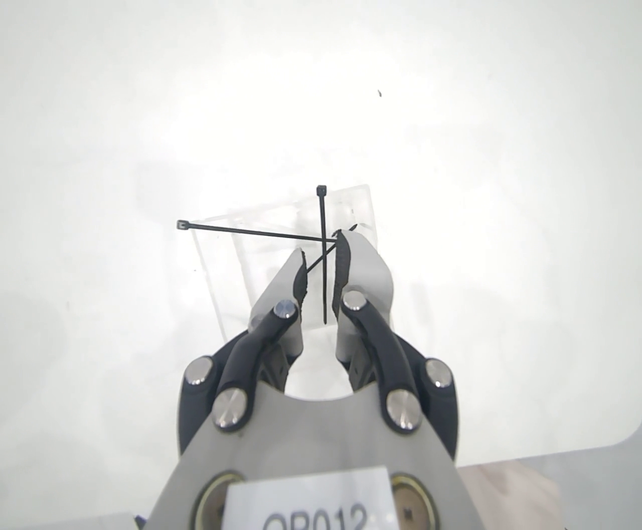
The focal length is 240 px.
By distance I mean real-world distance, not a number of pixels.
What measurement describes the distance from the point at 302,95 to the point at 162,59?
0.292 ft

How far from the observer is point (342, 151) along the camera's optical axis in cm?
14.7

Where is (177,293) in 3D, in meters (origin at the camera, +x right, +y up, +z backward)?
(-0.104, -0.028, -0.157)

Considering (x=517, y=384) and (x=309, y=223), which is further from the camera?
(x=517, y=384)

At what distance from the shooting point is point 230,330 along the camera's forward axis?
0.161 m

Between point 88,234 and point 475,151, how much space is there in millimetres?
266

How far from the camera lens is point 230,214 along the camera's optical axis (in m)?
0.151

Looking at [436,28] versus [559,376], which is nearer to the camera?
[436,28]

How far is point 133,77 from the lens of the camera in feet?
0.454

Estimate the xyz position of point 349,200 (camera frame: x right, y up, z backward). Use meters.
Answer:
(0.017, 0.036, -0.151)

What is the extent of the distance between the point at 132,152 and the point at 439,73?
0.664 feet

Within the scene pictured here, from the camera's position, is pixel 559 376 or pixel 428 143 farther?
pixel 559 376

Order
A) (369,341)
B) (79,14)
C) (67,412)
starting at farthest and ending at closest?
(67,412) → (79,14) → (369,341)

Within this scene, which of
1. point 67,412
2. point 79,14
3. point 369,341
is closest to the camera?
point 369,341

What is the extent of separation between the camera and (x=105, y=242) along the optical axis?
152 mm

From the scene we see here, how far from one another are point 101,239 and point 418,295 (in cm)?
22.4

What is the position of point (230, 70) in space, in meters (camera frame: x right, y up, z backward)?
(-0.058, 0.114, -0.139)

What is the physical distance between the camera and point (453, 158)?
14.9 cm

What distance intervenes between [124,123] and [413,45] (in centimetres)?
18.8

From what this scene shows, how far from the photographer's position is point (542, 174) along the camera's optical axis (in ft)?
0.497

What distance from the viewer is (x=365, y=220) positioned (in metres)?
0.153

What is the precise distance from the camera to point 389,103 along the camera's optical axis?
14.3 cm

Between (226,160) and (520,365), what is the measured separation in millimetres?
266
